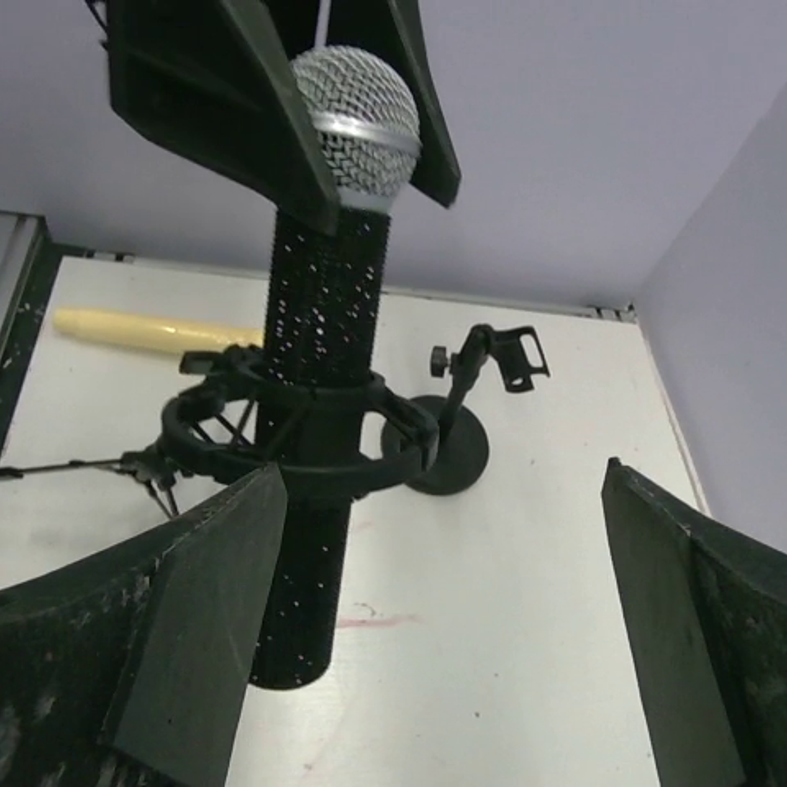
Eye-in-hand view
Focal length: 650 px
> The empty clip at (507, 353), relative to the gripper: left side or right side?
Hmm, right.
> Is the empty clip at (507, 353) still farther away than 22 cm along the line the tool tip is pointing?
yes
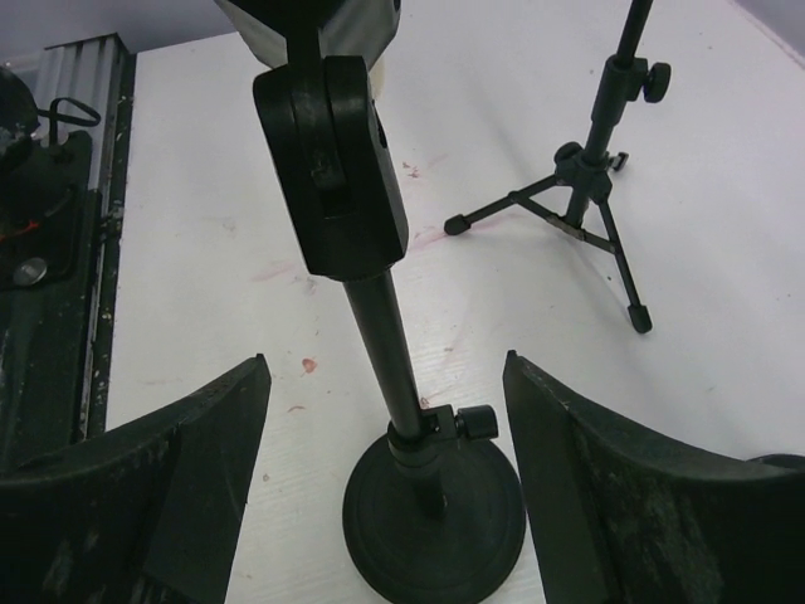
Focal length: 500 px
> The tripod stand at (580, 189), relative to the gripper: left side or right side?
Hmm, right.
> Is the tripod stand at (580, 189) still farther away than 36 cm along the line the tool tip is pointing?
no
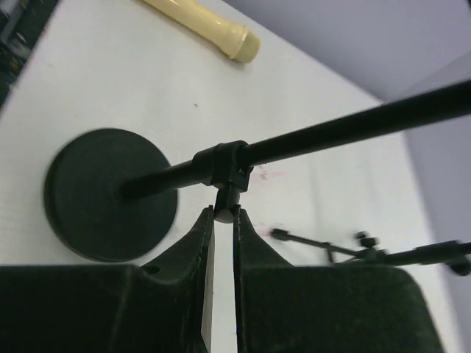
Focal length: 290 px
> The cream microphone at (202, 23), relative to the gripper: left side or right side?
Hmm, left.
> Is the cream microphone at (202, 23) still farther away than 52 cm along the line the tool tip is pointing?
no
